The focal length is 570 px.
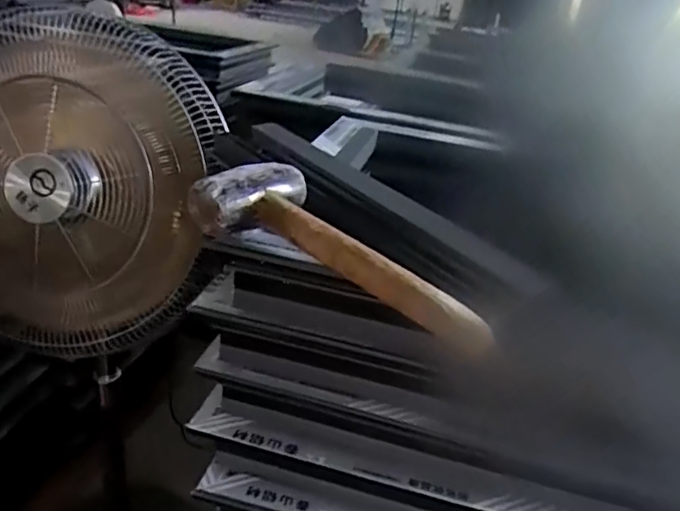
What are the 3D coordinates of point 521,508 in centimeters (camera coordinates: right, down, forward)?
(18.0, 25.0, 56.4)

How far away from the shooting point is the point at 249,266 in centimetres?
50.0

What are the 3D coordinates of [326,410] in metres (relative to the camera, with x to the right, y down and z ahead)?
(-0.014, 0.159, 0.587)

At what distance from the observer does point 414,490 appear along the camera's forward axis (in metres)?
0.578

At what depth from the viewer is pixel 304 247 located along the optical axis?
1.504 ft

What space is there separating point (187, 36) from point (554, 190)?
5.103ft

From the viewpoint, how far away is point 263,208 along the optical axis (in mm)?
474

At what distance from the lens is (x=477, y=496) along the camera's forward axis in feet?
1.850

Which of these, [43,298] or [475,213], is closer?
[43,298]

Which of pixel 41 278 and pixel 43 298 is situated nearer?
pixel 43 298

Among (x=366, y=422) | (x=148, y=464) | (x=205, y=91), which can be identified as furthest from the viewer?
(x=148, y=464)

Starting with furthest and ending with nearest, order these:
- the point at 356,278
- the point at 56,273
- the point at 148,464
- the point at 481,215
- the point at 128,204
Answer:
1. the point at 148,464
2. the point at 481,215
3. the point at 56,273
4. the point at 128,204
5. the point at 356,278

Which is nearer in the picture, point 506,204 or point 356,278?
point 356,278

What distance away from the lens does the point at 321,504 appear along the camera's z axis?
2.054 feet

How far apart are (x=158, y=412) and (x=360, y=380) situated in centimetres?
121.5

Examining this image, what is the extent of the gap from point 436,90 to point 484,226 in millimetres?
495

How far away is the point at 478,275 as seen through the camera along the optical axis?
0.533m

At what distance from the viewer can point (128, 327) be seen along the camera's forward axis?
916 millimetres

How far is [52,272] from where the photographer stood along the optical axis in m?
1.080

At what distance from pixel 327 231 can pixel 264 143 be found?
340 mm

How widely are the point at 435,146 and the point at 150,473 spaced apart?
1142 mm

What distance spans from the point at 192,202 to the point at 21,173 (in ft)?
1.686

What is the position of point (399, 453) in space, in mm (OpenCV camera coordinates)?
(61, 204, 589)
